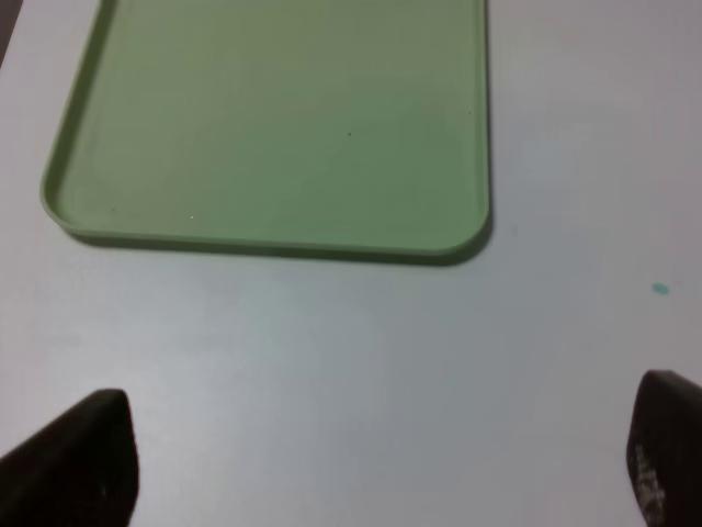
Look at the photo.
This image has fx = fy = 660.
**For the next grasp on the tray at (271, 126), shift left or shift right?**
Left

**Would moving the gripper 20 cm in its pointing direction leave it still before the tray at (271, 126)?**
Yep

